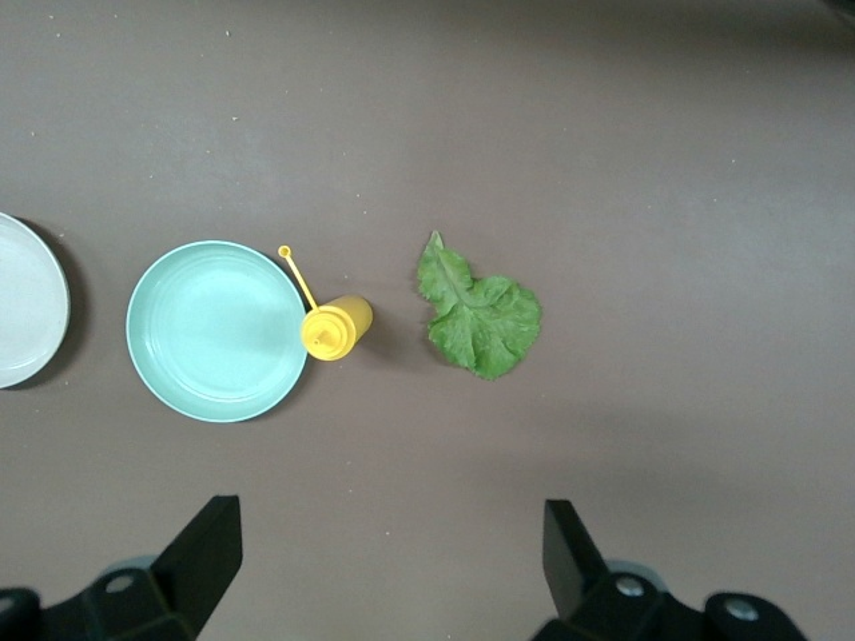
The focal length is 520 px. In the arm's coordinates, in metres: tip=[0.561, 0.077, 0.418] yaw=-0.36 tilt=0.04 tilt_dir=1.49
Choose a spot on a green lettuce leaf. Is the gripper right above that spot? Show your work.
Green lettuce leaf: pixel (485, 326)
Going straight down, the gripper lands at: (421, 345)
Gap right in the image ≈ 0.071 m
Gap up in the image ≈ 0.021 m
Image right, in the arm's axes = (cos(yaw), sin(yaw)) = (cos(-0.36), sin(-0.36)) = (0.936, -0.352)
Image up, in the arm's axes = (-sin(yaw), cos(yaw)) = (0.352, 0.936)
Move = gap right × image right + gap up × image up = 0.071 × (0.936, -0.352) + 0.021 × (0.352, 0.936) = (0.074, -0.005) m
Goal = tip + move = (0.561, 0.077) + (0.074, -0.005) = (0.635, 0.072) m
Length of the move = √(0.074² + (-0.005)²) = 0.074 m
Lined up (within 0.02 m)? 0.074 ≥ 0.02, so no
